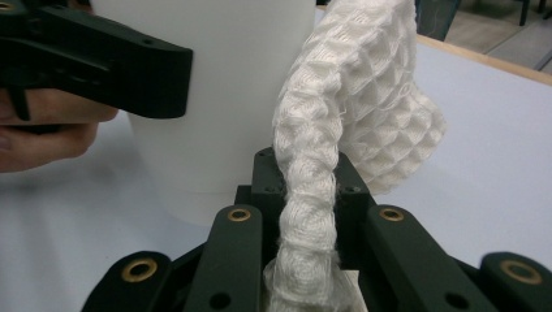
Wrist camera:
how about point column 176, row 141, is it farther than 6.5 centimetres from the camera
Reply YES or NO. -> YES.
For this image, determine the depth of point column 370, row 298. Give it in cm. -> Close to 7.6 centimetres.
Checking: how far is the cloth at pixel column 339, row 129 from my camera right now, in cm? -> Around 8.5 centimetres.
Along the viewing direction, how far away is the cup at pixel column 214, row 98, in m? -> Around 0.120 metres.
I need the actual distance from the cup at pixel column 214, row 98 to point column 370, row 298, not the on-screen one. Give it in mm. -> approx 93 millimetres
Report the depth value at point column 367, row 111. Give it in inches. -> Somewhere near 4.0 inches.
